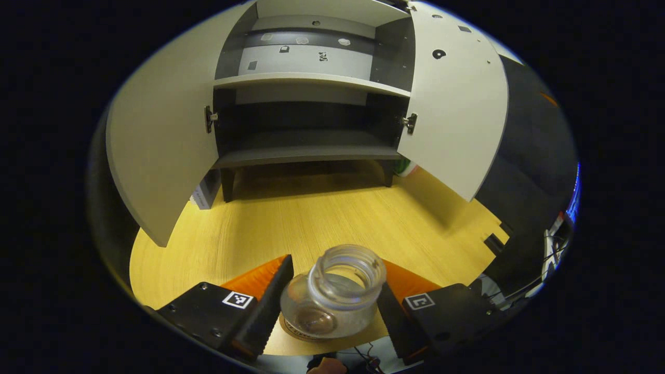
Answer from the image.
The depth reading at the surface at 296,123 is 527 mm.
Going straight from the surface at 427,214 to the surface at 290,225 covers 349 mm.
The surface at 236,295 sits 66 mm from the camera.
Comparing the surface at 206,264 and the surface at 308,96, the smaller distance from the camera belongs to the surface at 206,264.
